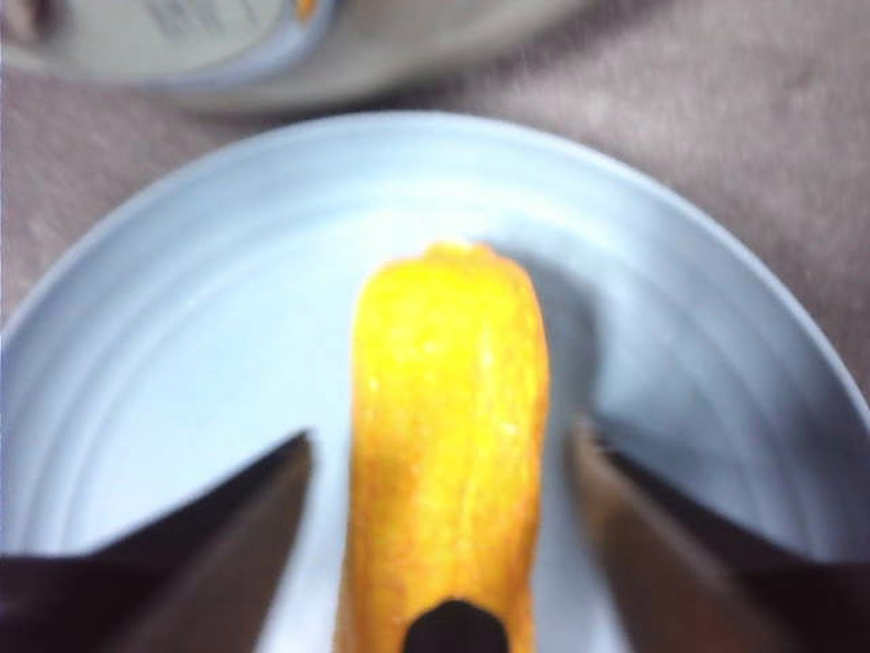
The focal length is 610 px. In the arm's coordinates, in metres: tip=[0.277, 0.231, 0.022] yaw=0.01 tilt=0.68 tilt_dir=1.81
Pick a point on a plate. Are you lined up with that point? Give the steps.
Plate: pixel (182, 340)
Going straight down, the gripper lands at: (445, 443)
Gap right in the picture ≈ -0.069 m
Gap up in the picture ≈ 0.026 m
Picture right, in the arm's axes = (cos(yaw), sin(yaw)) = (cos(0.01), sin(0.01)) = (1.000, 0.010)
Picture up, in the arm's axes = (-sin(yaw), cos(yaw)) = (-0.010, 1.000)
Move = gap right × picture right + gap up × picture up = -0.069 × (1.000, 0.010) + 0.026 × (-0.010, 1.000) = (-0.069, 0.025) m
Target = tip + move = (0.277, 0.231) + (-0.069, 0.025) = (0.208, 0.256) m
Length of the move = √((-0.069)² + 0.025²) = 0.073 m
Lined up (within 0.02 m)? 0.073 ≥ 0.02, so no
